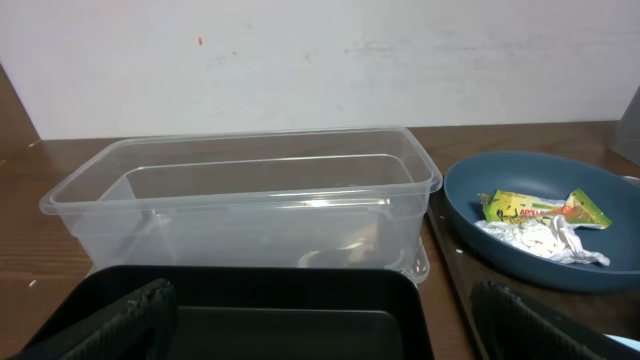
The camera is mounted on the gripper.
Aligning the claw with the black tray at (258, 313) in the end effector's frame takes 55 mm left and 154 mm down.
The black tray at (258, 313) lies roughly 208 mm from the fingertips.
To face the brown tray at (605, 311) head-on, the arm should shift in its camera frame down.
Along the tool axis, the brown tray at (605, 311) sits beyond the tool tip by 124 mm.
